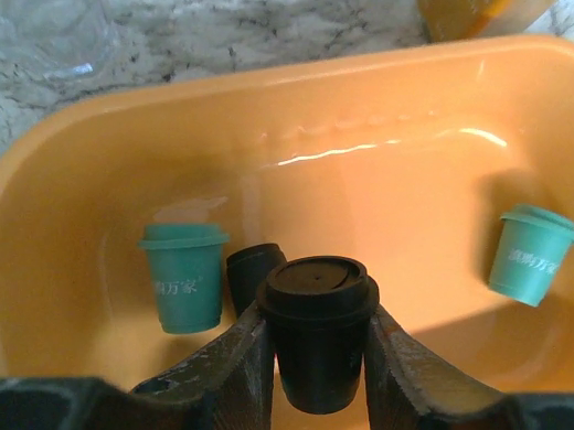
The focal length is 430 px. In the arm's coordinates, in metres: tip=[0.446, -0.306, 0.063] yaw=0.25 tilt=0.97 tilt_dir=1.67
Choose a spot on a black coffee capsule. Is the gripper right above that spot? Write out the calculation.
Black coffee capsule: pixel (318, 329)
Spot straight below the gripper: (308, 307)
Gap right in the picture ≈ -0.003 m
Gap up in the picture ≈ -0.004 m
Picture right, in the arm's axes = (cos(yaw), sin(yaw)) = (cos(0.25), sin(0.25)) = (0.969, 0.247)
Picture up, in the arm's axes = (-sin(yaw), cos(yaw)) = (-0.247, 0.969)
Move = gap right * picture right + gap up * picture up = -0.003 * (0.969, 0.247) + (-0.004) * (-0.247, 0.969) = (-0.002, -0.005) m
Goal = tip + move = (0.446, -0.306) + (-0.002, -0.005) = (0.444, -0.311) m
Distance to move = sqrt((-0.002)^2 + (-0.005)^2) = 0.005 m
Lined up (within 0.02 m)? 0.005 < 0.02, so yes
